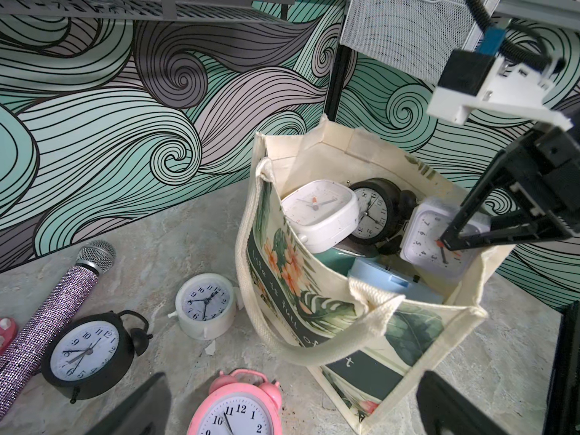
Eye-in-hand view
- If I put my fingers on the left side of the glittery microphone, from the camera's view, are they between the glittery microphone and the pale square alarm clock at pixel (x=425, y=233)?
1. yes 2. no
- 2
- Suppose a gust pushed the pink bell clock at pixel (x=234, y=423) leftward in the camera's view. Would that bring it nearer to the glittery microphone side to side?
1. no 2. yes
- 2
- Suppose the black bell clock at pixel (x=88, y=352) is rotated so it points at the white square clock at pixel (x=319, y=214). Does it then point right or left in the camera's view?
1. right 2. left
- 1
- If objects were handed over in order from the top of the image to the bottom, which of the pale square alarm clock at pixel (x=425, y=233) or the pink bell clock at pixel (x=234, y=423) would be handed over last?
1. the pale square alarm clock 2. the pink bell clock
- 2
